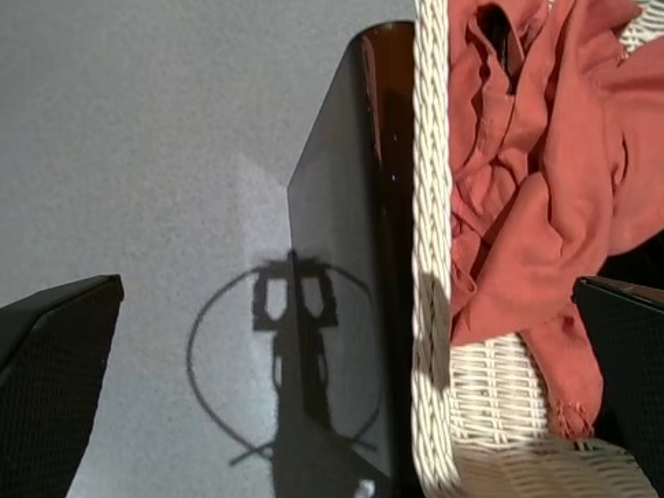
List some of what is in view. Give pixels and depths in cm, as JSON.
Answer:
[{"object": "dark glossy panel", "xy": [355, 251], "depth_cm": 36.1}]

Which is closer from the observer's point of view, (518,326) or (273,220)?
(518,326)

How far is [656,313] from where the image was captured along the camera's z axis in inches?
3.42

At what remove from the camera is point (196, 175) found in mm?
664

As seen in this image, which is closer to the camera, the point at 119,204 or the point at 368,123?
the point at 368,123

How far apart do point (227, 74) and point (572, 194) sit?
528mm

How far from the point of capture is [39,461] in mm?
77

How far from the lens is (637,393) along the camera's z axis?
9.3 centimetres

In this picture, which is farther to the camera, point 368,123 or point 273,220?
point 273,220

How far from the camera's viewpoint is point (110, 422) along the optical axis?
62.3 cm

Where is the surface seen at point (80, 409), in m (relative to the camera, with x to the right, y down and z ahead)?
(-0.044, 0.028, 0.090)

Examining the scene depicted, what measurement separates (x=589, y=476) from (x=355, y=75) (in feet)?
0.885

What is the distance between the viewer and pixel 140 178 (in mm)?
662

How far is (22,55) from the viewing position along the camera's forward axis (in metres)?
0.684

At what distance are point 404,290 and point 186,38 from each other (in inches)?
21.30

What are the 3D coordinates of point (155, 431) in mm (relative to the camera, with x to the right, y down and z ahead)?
(-209, 216, 623)

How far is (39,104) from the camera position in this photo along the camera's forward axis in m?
0.675

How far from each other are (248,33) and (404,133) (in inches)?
17.66
